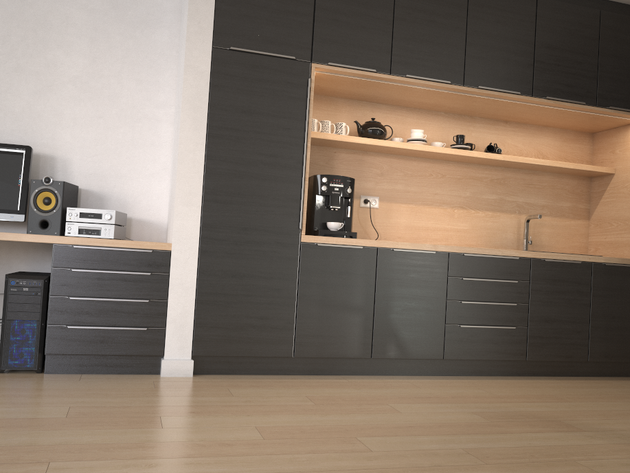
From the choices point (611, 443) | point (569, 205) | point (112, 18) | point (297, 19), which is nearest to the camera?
point (611, 443)

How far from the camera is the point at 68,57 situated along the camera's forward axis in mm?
3852

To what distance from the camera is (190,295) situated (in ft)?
11.4

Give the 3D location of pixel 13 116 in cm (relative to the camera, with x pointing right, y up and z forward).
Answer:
(-187, 74, 375)

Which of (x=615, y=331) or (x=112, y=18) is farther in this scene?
(x=615, y=331)

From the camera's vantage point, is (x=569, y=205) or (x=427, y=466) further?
(x=569, y=205)

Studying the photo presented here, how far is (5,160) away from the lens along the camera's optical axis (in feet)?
11.8

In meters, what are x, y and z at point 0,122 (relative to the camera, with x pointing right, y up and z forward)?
(-1.94, 0.70, 3.73)

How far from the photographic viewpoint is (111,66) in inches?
155

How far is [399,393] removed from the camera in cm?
335

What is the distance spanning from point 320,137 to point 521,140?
1.76 meters

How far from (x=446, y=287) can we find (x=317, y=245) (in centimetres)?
91

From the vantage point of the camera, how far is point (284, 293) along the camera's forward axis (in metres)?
3.63

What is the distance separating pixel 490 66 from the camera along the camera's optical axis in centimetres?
407

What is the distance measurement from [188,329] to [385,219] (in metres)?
1.73

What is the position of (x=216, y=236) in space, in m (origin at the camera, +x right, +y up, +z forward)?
(-0.57, 0.00, 3.51)

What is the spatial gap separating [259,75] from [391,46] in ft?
2.94

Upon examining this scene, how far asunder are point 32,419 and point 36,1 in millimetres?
2684

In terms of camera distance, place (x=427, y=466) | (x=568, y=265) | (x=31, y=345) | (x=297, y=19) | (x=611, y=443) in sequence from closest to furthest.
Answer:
(x=427, y=466), (x=611, y=443), (x=31, y=345), (x=297, y=19), (x=568, y=265)

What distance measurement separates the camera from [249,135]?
3.58 metres

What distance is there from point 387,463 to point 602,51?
351 centimetres

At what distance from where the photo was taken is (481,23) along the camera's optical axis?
13.3 ft
